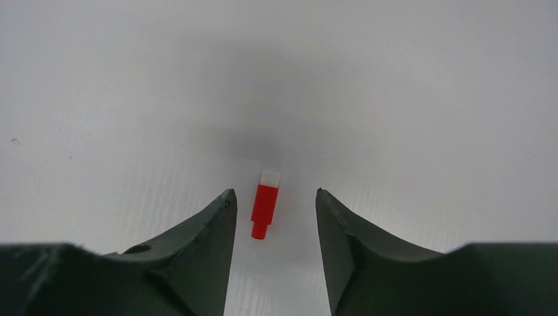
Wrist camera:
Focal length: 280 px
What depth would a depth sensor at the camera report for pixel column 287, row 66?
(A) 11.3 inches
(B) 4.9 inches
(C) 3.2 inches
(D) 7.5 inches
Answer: (D) 7.5 inches
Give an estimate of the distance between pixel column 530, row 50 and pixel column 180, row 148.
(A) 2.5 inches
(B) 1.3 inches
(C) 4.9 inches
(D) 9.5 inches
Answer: (D) 9.5 inches
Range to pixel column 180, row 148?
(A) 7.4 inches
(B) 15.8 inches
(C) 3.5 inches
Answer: (A) 7.4 inches
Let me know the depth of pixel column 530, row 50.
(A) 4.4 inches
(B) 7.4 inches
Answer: (B) 7.4 inches
